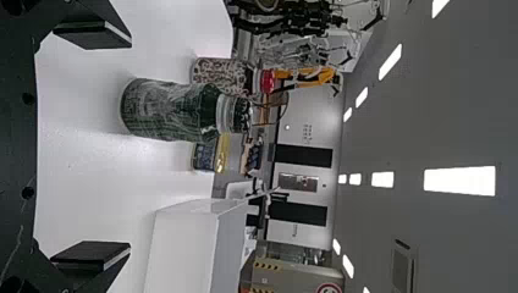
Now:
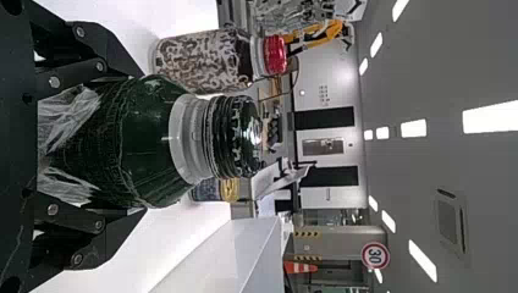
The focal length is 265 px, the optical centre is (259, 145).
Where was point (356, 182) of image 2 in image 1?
[323, 223]
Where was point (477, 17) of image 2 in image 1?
[444, 91]
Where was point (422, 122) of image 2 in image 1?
[390, 174]
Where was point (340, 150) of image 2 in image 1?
[313, 189]
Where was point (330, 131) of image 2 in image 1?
[307, 168]
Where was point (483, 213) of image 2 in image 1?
[431, 266]
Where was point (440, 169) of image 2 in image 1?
[400, 220]
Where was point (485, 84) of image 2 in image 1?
[445, 149]
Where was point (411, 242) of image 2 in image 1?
[365, 289]
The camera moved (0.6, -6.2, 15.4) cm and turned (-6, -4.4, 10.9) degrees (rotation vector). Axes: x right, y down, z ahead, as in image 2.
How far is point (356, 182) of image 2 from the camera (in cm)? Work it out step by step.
Same point in image 1: (323, 223)
Lens distortion: small
Without the rotation = (323, 223) rotated by (6, 4.4, -10.9) degrees = (354, 180)
Shift in x = 354 - 356 = -2 px, too small to triangulate
Depth by eye: about 1006.3 cm
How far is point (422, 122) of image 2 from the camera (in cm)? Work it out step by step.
Same point in image 1: (390, 174)
Lens distortion: small
Without the rotation = (390, 174) rotated by (6, 4.4, -10.9) degrees = (417, 119)
Shift in x = 417 - 422 = -5 px, too small to triangulate
Depth by eye: about 456.3 cm
